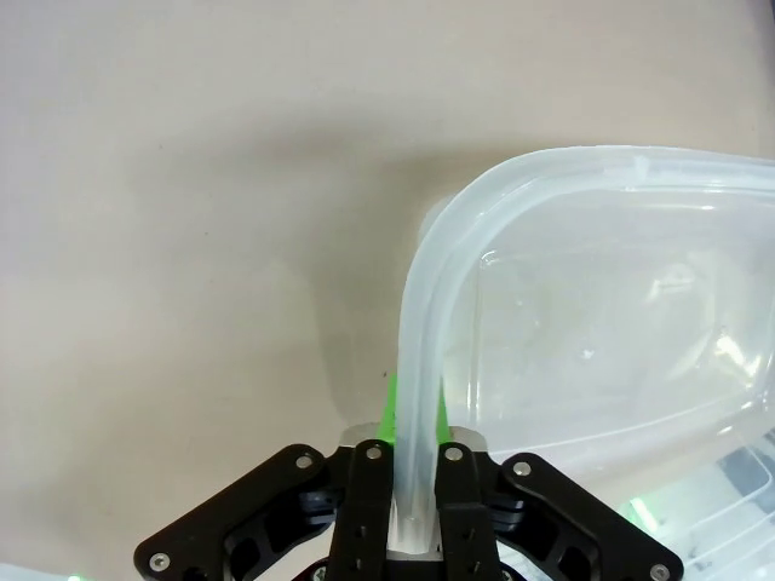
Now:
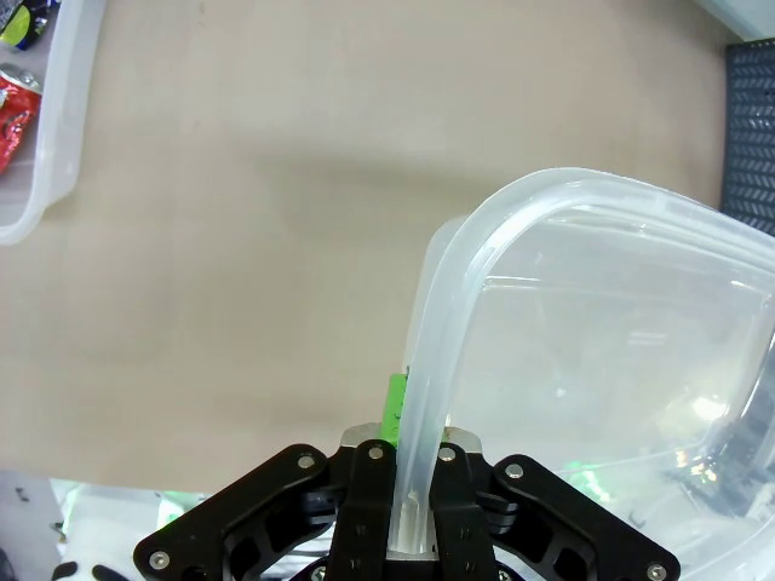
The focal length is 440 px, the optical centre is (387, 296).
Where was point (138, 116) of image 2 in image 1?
out of view
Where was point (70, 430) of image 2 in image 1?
out of view
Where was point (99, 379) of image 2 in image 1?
out of view
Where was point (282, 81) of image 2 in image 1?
out of view
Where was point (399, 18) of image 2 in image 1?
out of view
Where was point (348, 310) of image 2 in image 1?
[24, 340]
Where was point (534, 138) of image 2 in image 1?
out of view
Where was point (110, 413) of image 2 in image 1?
out of view
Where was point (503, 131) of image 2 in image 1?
out of view
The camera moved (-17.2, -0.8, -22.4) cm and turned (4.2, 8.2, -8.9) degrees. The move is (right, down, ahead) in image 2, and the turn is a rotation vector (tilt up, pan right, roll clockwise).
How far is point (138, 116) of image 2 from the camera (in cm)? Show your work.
Same point in image 1: out of view, so can't triangulate
Estimated depth ≈ 27.4 cm
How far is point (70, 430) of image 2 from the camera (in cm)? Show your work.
Same point in image 1: out of view, so can't triangulate
Estimated depth ≈ 32.7 cm
